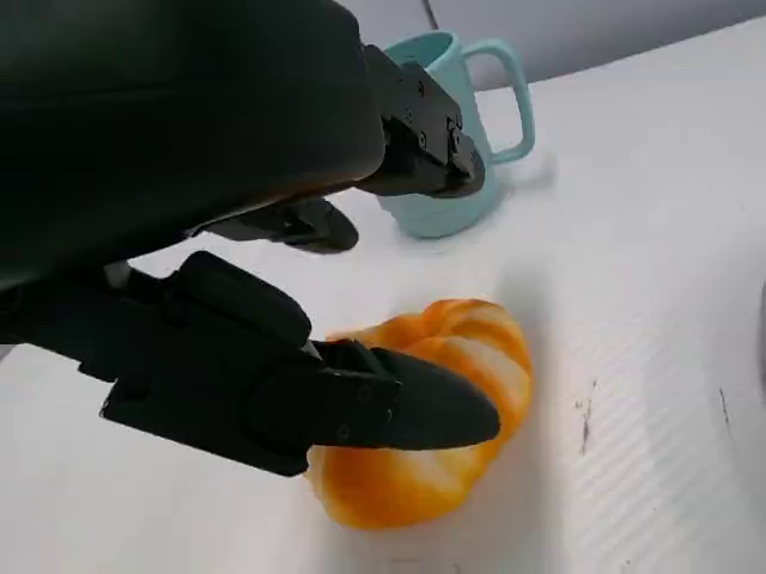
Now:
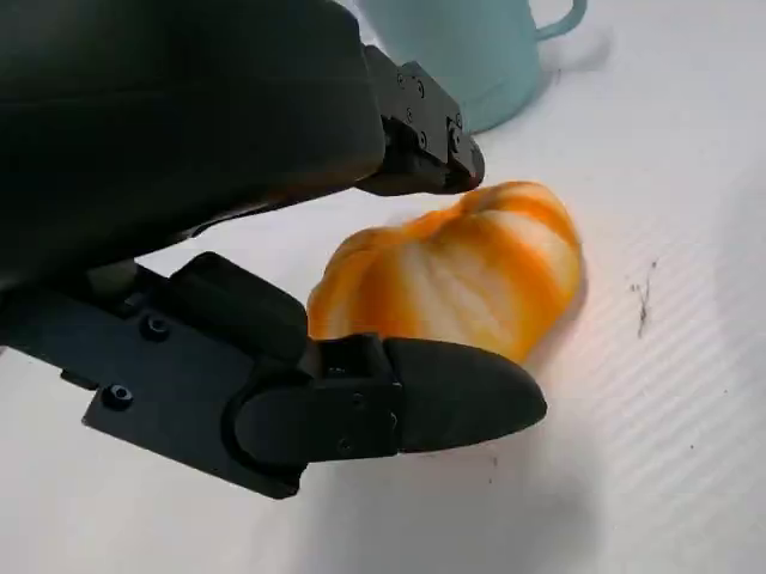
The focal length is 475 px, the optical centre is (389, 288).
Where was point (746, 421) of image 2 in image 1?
[672, 538]
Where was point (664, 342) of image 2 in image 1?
[604, 459]
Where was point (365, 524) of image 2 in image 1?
out of view
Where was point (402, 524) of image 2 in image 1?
out of view
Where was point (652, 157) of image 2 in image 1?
[592, 280]
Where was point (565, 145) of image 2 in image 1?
[518, 260]
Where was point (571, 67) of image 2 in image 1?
[522, 186]
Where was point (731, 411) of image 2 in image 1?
[660, 528]
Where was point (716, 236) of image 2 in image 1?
[644, 360]
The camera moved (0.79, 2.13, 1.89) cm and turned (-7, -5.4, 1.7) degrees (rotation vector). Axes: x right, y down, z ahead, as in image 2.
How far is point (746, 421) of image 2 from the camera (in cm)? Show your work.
Same point in image 1: (672, 538)
Lens distortion: small
Corrected for the turn = (672, 538) rotated by (7, 5.4, -1.7) degrees = (725, 472)
Disparity in y = 472 - 421 = 51 px
Pixels from centre = 472 - 288 = 184 px
Depth = (focal length * move down - pixels from centre * move ahead) / disparity = (475 * 2.13 - 184 * 1.89) / 51 = (1011.75 - 347.76) / 51 = 663.99 / 51 = 13.0 cm
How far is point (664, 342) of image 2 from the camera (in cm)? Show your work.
Same point in image 1: (604, 459)
Lens distortion: small
Corrected for the turn = (604, 459) rotated by (7, 5.4, -1.7) degrees = (656, 395)
Disparity in y = 395 - 342 = 53 px
Pixels from centre = 395 - 288 = 107 px
Depth = (focal length * move down - pixels from centre * move ahead) / disparity = (475 * 2.13 - 107 * 1.89) / 53 = (1011.75 - 202.23) / 53 = 809.52 / 53 = 15.3 cm
